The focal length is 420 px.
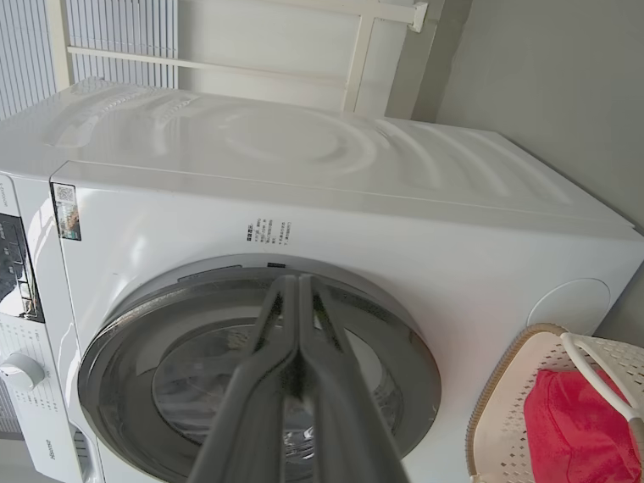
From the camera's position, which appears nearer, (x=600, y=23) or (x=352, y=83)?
(x=600, y=23)

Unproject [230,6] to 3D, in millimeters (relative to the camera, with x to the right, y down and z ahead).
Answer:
(-248, -629, 1049)

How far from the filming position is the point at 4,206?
1.347 feet

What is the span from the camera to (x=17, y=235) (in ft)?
1.412

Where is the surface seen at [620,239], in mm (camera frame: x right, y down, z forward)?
(334, -3, 494)

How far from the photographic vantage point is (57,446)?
2.077 ft

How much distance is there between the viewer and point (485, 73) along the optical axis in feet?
3.114

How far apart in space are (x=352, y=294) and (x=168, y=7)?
0.980 m

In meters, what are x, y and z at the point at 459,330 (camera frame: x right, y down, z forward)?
(0.170, 0.111, 0.546)

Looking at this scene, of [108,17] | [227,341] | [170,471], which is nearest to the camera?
[227,341]

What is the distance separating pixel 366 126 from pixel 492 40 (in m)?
0.468

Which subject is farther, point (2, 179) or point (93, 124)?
point (93, 124)

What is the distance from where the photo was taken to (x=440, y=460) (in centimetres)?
71.5

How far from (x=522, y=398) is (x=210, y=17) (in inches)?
43.20

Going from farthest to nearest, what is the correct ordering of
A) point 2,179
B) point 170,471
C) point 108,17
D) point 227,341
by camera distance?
point 108,17 > point 170,471 > point 227,341 > point 2,179

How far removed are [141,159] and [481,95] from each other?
2.580 ft

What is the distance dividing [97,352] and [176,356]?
0.095m

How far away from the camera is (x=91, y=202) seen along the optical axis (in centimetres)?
40.4

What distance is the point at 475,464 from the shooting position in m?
0.621

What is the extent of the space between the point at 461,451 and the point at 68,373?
0.612 m

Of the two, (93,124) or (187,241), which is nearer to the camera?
(187,241)

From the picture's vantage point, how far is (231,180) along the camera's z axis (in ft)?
1.477

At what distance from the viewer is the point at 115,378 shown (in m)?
0.501
